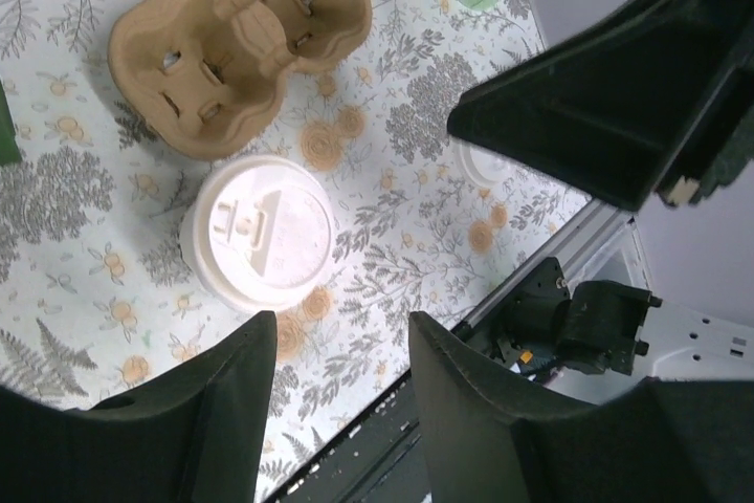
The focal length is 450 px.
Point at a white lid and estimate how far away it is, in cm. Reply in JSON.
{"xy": [258, 225], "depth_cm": 25.0}
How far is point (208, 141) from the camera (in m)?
0.307
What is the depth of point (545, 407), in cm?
6.7
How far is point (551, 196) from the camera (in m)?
0.590
